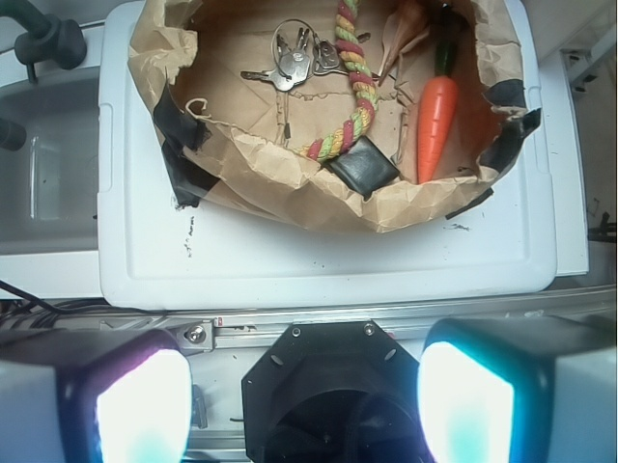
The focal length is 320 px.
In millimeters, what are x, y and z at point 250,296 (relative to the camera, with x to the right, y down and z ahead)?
(-39, 54, 287)

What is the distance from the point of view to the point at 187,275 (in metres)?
0.288

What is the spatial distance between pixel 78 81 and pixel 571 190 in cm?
50.7

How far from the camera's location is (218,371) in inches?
11.35

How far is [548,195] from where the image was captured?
0.287 meters

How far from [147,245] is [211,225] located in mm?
63

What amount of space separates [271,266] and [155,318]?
0.121 meters

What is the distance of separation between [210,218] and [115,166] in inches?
4.10

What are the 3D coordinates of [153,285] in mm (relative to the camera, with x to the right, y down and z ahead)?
(-129, 45, 289)

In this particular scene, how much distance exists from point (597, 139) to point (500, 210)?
138mm

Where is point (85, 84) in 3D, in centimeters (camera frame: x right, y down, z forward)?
(-21.4, -15.6, 31.0)

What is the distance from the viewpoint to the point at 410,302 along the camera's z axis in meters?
0.287

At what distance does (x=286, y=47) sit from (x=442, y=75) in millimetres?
139

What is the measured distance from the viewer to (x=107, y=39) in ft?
0.975

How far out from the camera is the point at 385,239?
0.939 feet

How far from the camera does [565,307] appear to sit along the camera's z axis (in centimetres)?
28.5

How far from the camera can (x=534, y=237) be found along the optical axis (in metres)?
0.286

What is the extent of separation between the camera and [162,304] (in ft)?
0.946
